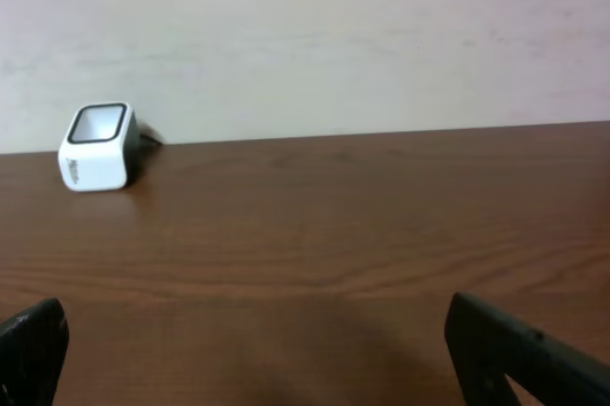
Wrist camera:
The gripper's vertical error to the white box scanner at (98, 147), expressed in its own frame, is 6 centimeters down.
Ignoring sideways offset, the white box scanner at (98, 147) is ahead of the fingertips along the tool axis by 37 centimeters.
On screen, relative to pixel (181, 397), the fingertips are higher.
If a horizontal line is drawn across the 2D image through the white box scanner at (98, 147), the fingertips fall below it.
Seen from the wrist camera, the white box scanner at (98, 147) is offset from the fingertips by 19 centimeters to the left.
